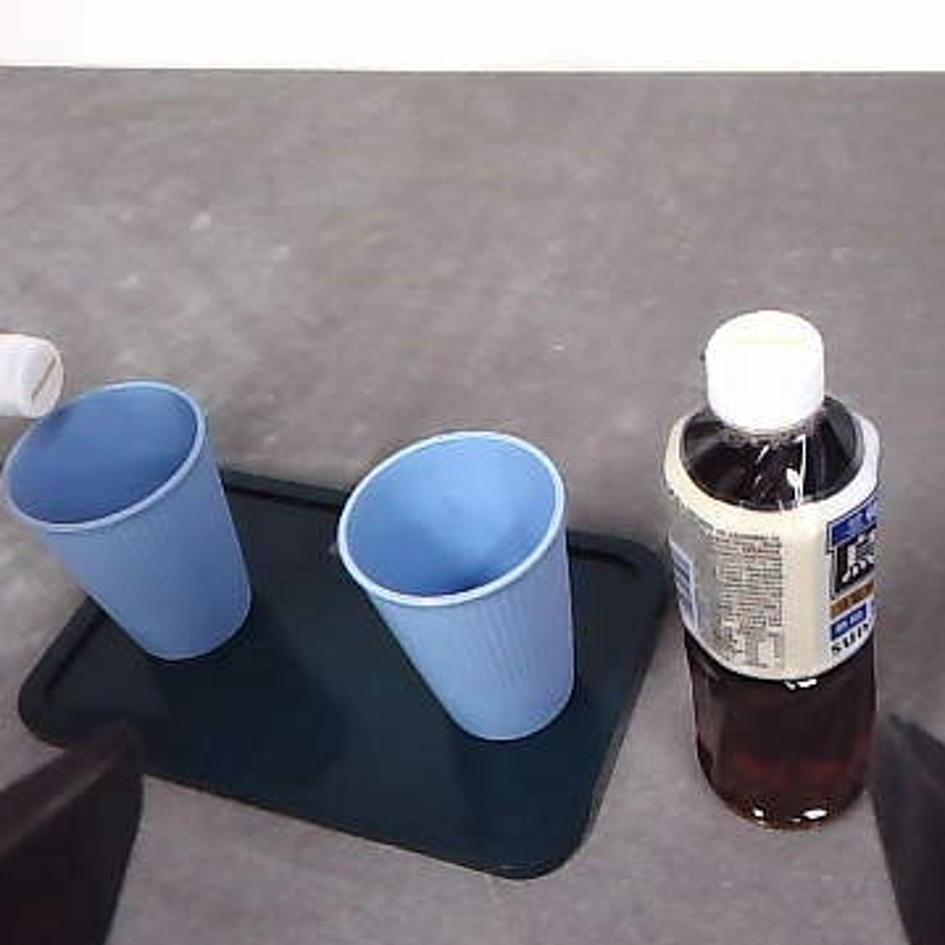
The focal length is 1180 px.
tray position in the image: [330, 727]
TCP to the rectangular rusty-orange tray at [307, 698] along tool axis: not in view
